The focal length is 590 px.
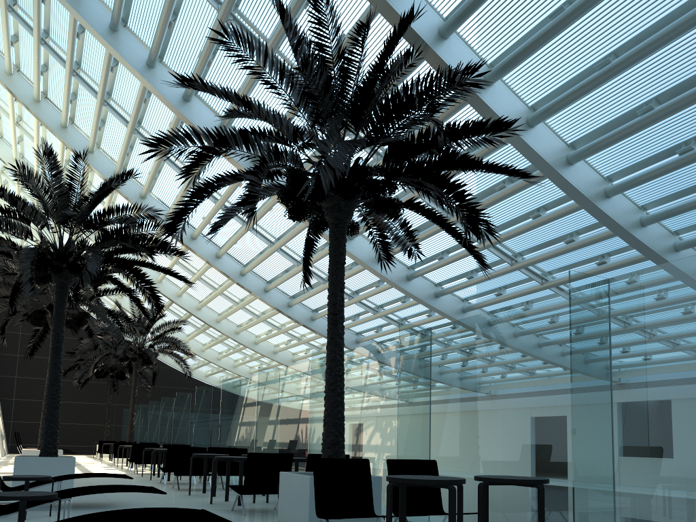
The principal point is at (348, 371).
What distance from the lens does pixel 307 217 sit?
8701 mm

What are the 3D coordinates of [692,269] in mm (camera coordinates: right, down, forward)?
(2814, -832, 4844)

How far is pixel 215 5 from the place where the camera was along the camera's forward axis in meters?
10.5

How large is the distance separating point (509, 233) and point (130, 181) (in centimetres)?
1219

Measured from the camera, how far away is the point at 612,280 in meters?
5.52

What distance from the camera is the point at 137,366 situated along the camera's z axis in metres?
24.9

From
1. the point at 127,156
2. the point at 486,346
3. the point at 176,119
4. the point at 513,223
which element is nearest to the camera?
the point at 486,346

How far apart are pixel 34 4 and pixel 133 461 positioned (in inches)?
486

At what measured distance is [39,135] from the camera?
1926 centimetres

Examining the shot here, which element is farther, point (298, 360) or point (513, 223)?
point (298, 360)

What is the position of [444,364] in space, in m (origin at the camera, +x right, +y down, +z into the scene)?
(1.26, -0.09, 7.73)

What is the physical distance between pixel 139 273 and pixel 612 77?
904 centimetres

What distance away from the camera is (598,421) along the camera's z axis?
5.31 meters

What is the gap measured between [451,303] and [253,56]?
996 cm

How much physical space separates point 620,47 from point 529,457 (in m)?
5.86

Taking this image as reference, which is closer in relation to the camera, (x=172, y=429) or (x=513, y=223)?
(x=513, y=223)

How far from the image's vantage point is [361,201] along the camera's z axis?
8.32 m

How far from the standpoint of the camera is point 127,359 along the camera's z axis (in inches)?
997

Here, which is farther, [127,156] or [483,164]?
[127,156]

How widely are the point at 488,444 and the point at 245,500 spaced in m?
5.16

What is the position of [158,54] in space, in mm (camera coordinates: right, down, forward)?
(-3959, -6611, 12348)

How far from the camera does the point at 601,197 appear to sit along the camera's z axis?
9947 mm

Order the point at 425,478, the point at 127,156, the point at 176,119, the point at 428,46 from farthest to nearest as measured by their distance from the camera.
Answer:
the point at 127,156 → the point at 176,119 → the point at 428,46 → the point at 425,478
